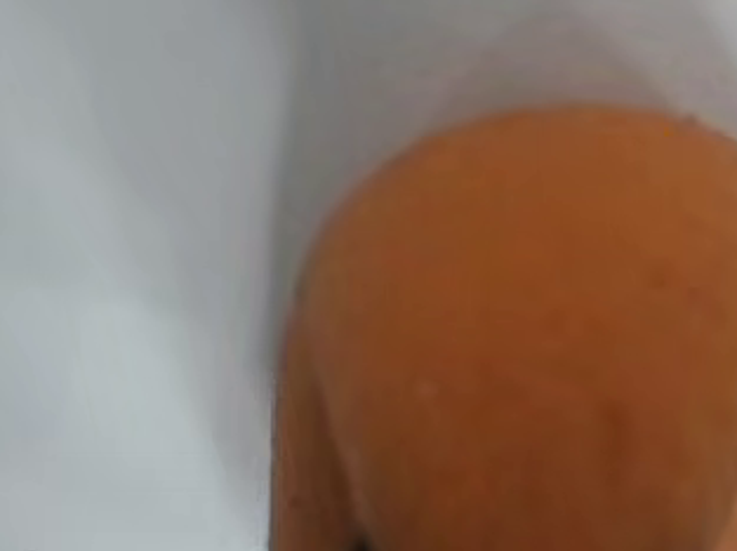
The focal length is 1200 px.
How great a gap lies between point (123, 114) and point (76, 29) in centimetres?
1.0

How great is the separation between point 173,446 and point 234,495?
0.011m

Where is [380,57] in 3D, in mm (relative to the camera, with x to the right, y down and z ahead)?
(1, -23, 129)

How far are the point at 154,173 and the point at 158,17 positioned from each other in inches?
0.75

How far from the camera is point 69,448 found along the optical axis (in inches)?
6.64

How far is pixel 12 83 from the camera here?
14.0cm

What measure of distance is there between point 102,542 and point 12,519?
1.3 centimetres

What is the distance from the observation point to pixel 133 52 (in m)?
0.135

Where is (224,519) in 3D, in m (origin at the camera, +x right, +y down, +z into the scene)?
(-0.019, 0.033, 0.170)

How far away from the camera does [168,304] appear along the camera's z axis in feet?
0.500

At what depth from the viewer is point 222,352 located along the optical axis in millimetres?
155

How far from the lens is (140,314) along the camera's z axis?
0.154 meters

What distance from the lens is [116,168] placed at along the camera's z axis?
14.3 cm

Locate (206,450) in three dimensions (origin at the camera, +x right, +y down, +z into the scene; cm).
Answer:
(-2.1, 2.3, 16.4)

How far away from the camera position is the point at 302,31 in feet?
0.424

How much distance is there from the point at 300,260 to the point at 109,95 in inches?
1.10

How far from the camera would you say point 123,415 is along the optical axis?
16.4cm
